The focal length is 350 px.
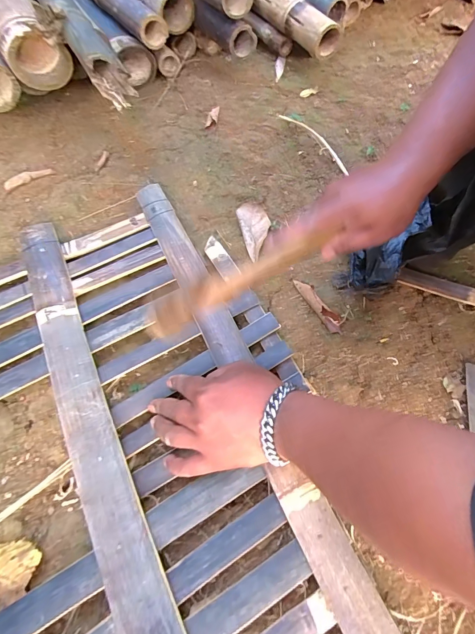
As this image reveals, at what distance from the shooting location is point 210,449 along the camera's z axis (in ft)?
1.19

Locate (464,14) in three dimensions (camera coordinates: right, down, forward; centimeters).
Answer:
(63.1, -84.3, 79.1)

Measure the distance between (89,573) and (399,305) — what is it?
43.0 cm

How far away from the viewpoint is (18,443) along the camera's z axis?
17.98 inches

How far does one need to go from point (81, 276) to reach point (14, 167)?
31.8 centimetres

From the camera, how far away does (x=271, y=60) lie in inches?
30.28

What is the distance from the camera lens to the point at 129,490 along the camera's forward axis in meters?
0.39

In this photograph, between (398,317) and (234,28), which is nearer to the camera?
(398,317)

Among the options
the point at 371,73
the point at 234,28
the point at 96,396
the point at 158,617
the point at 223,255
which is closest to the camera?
the point at 158,617

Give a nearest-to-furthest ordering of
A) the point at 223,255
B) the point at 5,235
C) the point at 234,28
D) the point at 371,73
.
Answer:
the point at 223,255
the point at 5,235
the point at 234,28
the point at 371,73

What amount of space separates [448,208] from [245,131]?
1.324 feet

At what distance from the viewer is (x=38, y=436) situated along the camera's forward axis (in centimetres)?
45.5

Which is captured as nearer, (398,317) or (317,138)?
(398,317)

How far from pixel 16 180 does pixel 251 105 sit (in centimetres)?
45.2

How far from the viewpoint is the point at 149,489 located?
40.9 centimetres

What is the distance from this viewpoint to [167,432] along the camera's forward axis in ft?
1.26

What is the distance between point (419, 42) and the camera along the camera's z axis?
30.60 inches

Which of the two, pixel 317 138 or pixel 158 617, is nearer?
pixel 158 617

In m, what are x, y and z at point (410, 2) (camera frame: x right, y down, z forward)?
(0.493, -0.901, 0.830)

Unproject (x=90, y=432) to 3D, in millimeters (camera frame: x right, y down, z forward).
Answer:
(-144, 111, 412)

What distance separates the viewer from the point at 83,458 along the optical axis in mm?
403

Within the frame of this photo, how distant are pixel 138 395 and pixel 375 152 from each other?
1.889 feet

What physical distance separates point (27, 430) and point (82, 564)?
0.16 metres
